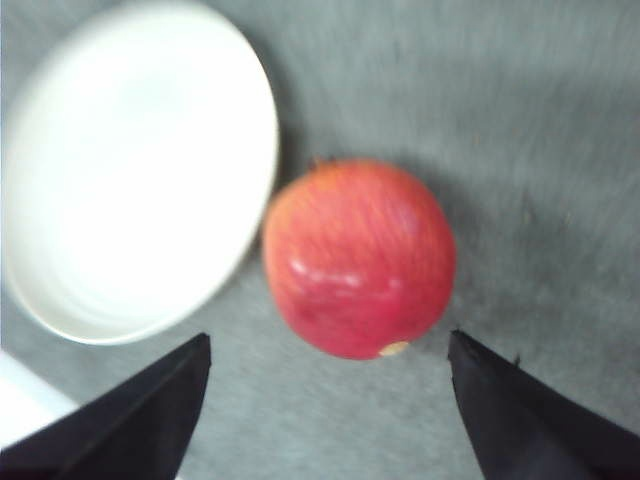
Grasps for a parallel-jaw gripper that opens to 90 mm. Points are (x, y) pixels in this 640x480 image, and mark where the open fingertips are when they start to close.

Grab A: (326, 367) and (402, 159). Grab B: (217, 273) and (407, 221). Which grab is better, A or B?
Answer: A

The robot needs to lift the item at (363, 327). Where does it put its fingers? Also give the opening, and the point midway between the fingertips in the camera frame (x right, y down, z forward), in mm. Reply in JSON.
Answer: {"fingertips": [[317, 363], [410, 160]], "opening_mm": 90, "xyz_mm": [14, 9, 183]}

